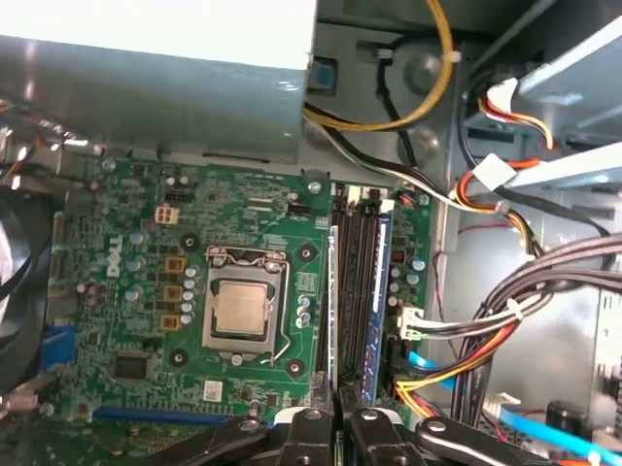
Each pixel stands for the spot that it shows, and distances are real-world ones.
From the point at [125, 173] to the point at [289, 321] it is 143mm.
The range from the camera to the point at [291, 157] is 238mm.
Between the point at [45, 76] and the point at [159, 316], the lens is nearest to the point at [45, 76].
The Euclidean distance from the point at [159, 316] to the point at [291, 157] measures 132mm.
